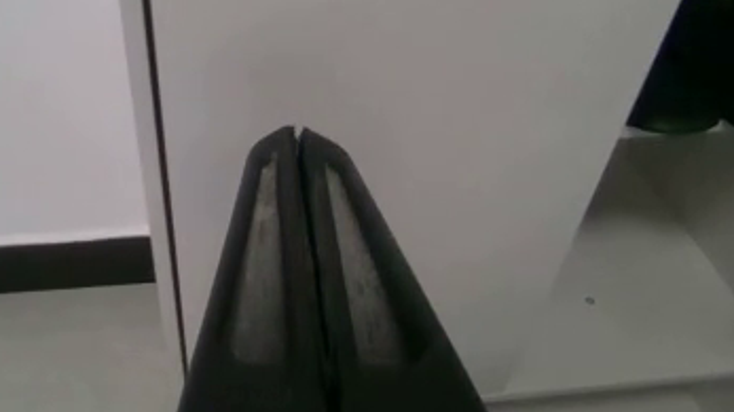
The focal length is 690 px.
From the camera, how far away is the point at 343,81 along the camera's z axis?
326 mm

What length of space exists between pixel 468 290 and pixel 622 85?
164 millimetres

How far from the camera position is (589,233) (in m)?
0.736

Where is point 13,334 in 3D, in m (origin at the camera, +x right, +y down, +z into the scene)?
(-0.390, 0.145, 0.718)

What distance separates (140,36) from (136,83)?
0.074 feet

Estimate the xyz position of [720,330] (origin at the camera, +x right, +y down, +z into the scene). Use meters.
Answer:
(0.307, 0.110, 0.680)

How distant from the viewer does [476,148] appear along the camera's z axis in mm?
384

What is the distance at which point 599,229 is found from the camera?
0.741 meters

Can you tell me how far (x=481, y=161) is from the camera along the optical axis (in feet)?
1.284

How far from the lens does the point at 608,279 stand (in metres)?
0.700

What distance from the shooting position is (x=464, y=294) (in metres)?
0.477

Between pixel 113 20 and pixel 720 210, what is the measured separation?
1.925 feet

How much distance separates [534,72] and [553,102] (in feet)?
0.087

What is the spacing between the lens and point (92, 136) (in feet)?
2.123

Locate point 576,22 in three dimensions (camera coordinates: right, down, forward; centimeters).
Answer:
(9.6, -8.6, 34.3)

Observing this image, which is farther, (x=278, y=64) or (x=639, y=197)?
(x=639, y=197)

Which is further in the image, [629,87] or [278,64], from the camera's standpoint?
[629,87]

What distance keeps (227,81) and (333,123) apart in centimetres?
6.0

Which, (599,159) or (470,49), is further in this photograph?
(599,159)

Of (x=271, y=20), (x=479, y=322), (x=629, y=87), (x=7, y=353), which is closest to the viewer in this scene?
(x=271, y=20)

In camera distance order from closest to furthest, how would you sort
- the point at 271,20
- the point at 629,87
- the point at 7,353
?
the point at 271,20 → the point at 629,87 → the point at 7,353

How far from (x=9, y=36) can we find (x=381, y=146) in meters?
0.390

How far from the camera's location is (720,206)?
2.346ft
